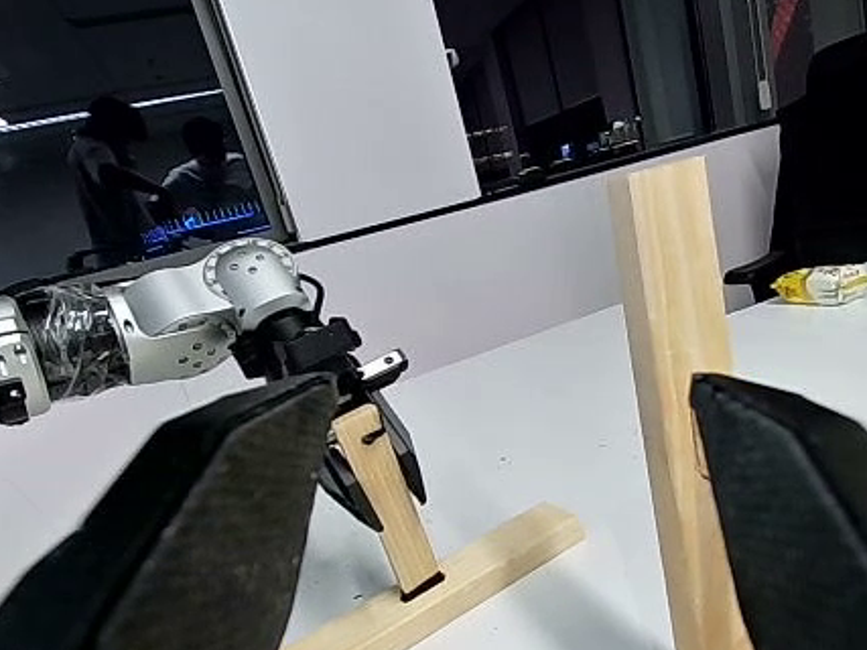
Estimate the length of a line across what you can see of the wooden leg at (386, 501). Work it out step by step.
Actual size ≈ 11.9 cm
Opposite edges: (351, 410), (422, 590)
Size in pixels = √((422 - 351)² + (590 - 410)²) = 193 px
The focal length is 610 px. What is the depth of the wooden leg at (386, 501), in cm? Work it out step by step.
Depth = focal length × actual size / size in pixels = 610 × 11.9 / 193 = 37.6 cm
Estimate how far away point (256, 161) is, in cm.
134.0
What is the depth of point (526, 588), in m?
0.378
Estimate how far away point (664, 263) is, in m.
0.231
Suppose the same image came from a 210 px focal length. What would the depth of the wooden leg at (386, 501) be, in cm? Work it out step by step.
Depth = focal length × actual size / size in pixels = 210 × 11.9 / 193 = 12.9 cm
